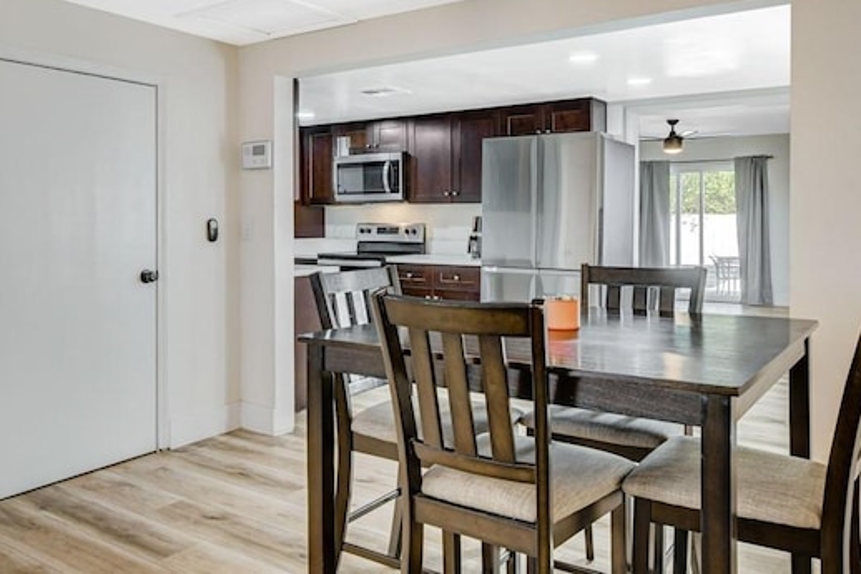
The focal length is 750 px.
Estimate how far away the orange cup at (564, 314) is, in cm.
229.1
